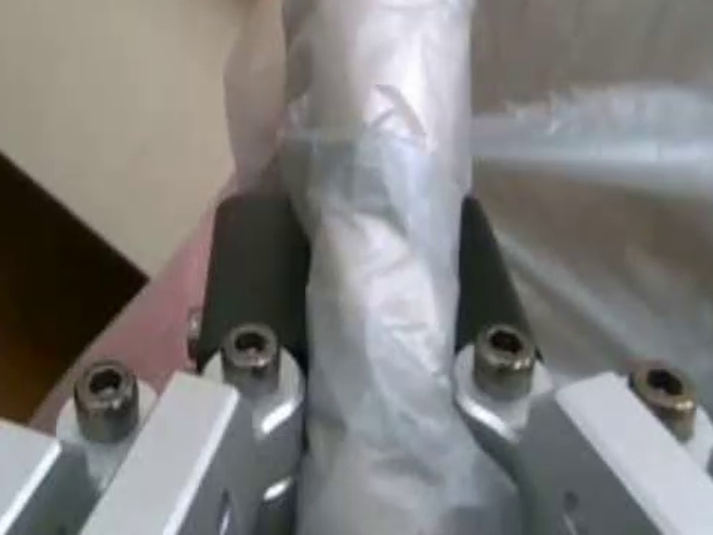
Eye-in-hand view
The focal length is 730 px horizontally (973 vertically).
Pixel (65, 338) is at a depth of 24.7 inches.
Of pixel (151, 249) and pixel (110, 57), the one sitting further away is pixel (151, 249).
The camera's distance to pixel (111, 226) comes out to 15.2 inches.
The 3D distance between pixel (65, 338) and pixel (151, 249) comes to 11.1 inches.
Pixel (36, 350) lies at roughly 23.8 inches from the camera.
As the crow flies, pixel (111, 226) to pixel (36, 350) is 10.6 inches.
